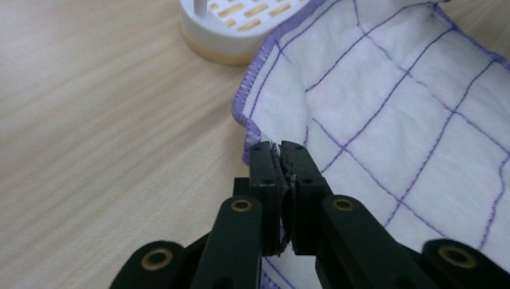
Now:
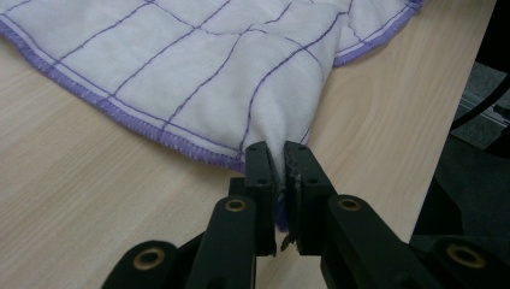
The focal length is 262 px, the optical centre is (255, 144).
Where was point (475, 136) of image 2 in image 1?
out of view
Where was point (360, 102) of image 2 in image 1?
out of view
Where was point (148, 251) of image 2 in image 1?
on the gripper
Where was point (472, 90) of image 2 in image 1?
out of view
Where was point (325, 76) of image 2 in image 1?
out of view
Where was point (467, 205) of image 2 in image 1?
out of view
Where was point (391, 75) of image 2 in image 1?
out of view
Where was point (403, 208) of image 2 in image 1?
out of view
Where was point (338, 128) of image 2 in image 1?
out of view
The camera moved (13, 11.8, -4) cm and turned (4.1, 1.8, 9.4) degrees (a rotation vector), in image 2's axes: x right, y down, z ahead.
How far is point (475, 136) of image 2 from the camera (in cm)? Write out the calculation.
Match in image 1: out of view, so can't triangulate
Estimated depth ~ 94.5 cm
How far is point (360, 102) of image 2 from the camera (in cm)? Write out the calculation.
Match in image 1: out of view, so can't triangulate
Estimated depth ~ 17.5 cm
